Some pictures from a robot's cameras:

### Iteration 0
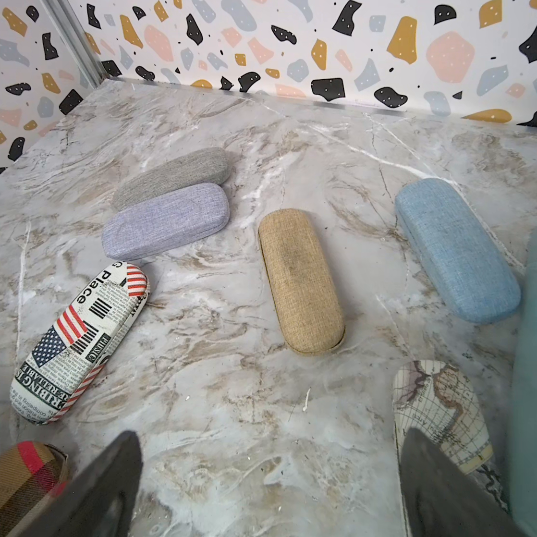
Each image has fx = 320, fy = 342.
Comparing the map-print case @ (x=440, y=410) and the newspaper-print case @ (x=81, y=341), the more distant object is the newspaper-print case.

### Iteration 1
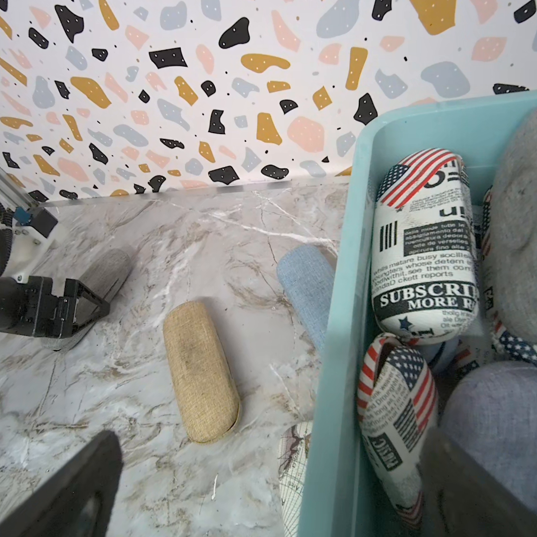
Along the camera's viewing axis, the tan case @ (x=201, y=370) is 13.3 inches out.
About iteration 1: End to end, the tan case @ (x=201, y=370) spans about 6.1 inches.
